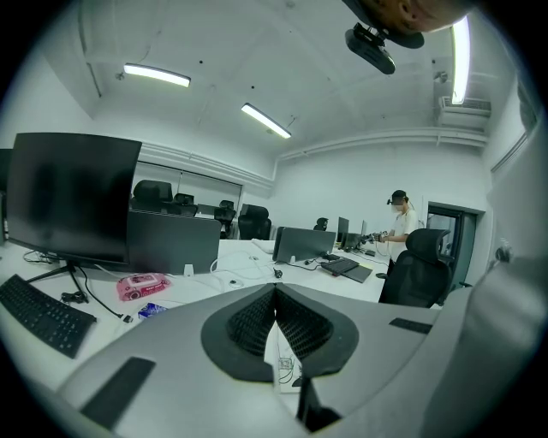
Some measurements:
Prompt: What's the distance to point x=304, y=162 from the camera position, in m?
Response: approximately 3.387 m

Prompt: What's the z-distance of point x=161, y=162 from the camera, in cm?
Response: approximately 234.9 cm

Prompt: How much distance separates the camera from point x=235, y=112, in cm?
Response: approximately 245.6 cm

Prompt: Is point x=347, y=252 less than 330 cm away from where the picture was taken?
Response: yes

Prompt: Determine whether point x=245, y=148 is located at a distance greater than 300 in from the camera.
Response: no

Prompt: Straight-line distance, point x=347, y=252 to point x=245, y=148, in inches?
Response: approximately 136.3 in

